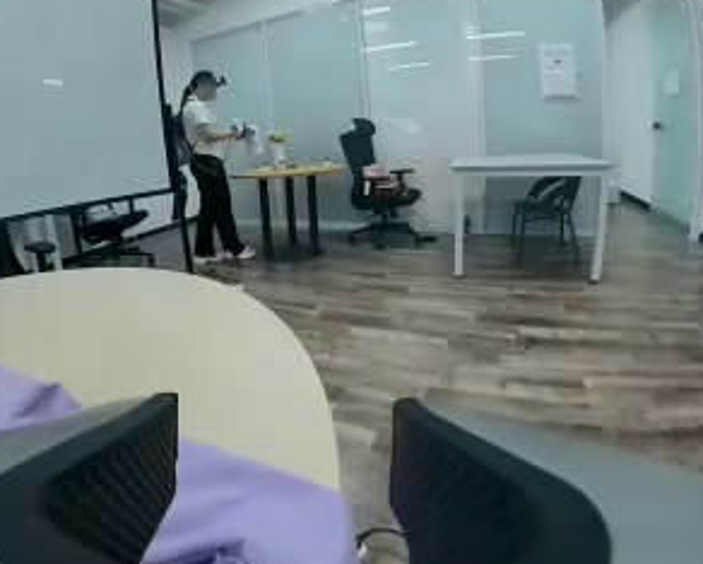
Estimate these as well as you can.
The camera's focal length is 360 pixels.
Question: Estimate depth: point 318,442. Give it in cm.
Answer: I'd say 26.7 cm.

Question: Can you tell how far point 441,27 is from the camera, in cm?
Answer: It's roughly 280.8 cm from the lens.

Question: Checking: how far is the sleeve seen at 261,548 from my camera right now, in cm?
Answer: Somewhere near 18.0 cm.

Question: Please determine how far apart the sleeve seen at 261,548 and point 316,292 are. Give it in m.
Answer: Looks like 2.138 m.

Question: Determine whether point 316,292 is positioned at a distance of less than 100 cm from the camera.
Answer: no

